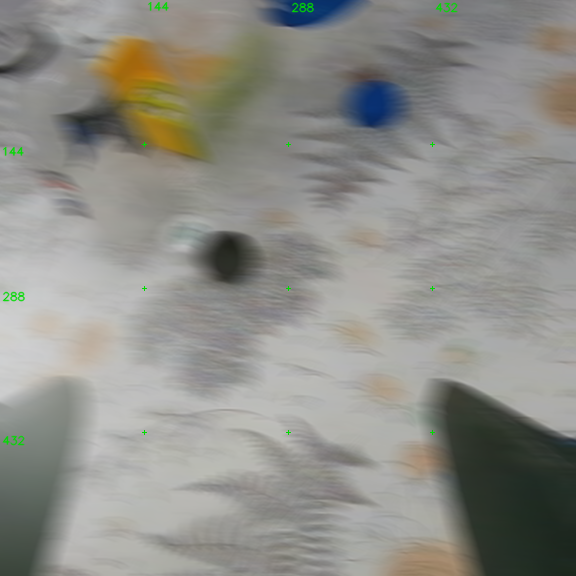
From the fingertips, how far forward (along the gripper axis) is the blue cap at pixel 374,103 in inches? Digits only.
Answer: 10.7
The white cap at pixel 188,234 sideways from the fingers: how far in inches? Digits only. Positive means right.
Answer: -1.9
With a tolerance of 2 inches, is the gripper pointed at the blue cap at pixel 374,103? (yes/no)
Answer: No.
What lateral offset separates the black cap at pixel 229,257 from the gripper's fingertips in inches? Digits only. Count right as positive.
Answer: -0.8
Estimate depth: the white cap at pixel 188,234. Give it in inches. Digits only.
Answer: 14.9
